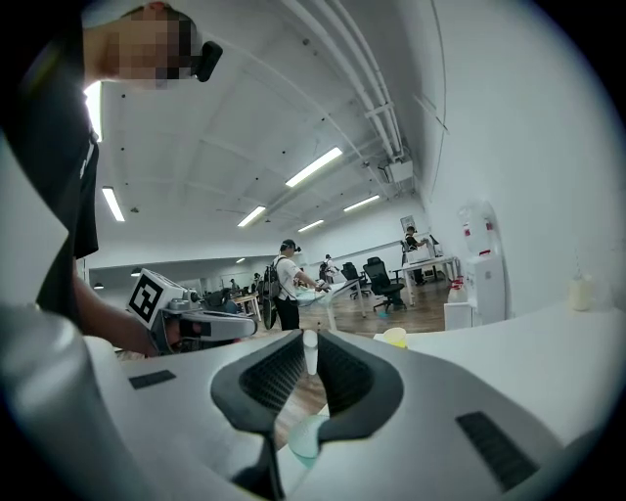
Depth reading at point [360, 250]? Give it in m. Round it. 5.6 meters
Please compare point [249, 191] and point [332, 188] and say which is nearer to the camera. Point [249, 191]
From the viewpoint of this shot, is point [284, 168] under 2 meters away? No
How do point [441, 326] and point [250, 180] compare, which is closer to the camera? Point [441, 326]
Tell me how far into the scene point [259, 135] sits, measured from the camera. Give it in m. Round it. 2.2 meters
